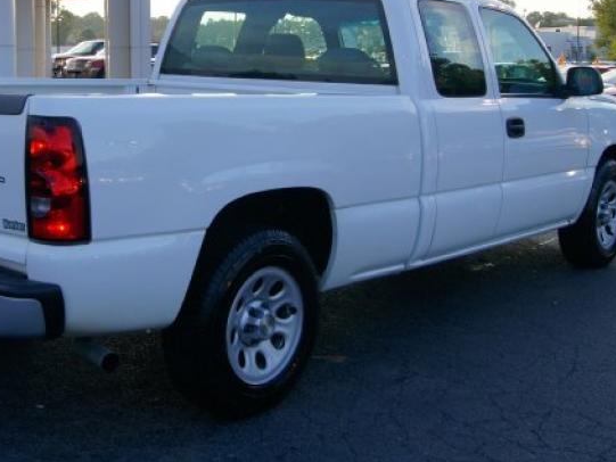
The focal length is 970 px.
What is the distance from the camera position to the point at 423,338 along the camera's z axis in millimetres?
5660

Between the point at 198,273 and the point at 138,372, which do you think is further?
the point at 138,372

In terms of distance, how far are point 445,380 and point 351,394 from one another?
21.2 inches

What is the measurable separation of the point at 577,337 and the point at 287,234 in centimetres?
224

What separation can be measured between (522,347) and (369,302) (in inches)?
46.3

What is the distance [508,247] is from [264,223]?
14.1 feet

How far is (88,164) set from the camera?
3.45 meters

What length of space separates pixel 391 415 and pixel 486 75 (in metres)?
2.26

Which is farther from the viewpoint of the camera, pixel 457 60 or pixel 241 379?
pixel 457 60

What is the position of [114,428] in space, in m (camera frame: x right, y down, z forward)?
(-0.84, 0.86, 4.22)

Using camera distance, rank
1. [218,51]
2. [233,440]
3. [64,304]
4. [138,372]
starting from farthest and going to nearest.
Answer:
[218,51] → [138,372] → [233,440] → [64,304]

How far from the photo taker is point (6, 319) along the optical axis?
344 centimetres

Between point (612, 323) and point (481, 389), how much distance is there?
1.55 metres

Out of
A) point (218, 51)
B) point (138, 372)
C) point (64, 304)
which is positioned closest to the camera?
point (64, 304)

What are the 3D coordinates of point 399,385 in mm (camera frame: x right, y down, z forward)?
(443, 755, 4895)

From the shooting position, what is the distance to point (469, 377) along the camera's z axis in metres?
5.05

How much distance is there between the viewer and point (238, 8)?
227 inches

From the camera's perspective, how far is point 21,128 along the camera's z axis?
3.45m

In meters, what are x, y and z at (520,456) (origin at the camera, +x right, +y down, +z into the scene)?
(0.86, 0.91, 4.12)

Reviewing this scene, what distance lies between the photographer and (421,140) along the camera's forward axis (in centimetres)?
506

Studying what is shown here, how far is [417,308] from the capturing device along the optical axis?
6271 mm

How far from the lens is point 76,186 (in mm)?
3439
